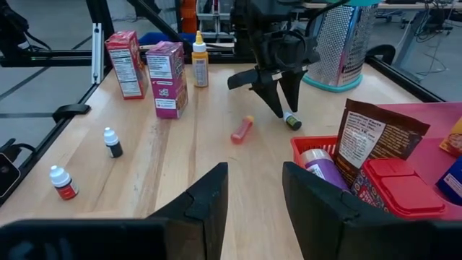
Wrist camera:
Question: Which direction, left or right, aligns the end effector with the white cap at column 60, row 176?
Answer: left

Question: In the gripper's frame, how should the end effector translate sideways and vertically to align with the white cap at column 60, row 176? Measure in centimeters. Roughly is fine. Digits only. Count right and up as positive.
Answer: [-21, -9]

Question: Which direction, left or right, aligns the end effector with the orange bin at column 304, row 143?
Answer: right

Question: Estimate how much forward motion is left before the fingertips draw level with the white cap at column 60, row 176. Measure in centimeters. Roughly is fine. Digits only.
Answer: 14

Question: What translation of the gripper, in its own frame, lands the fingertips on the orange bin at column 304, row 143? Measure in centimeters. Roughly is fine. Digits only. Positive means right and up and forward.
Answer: [8, -7, 19]

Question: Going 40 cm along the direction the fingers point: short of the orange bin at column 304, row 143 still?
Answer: No.

